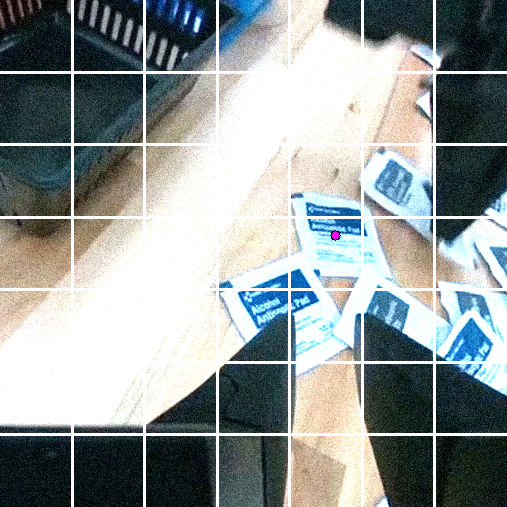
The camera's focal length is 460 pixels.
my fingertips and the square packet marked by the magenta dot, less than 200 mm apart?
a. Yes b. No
a
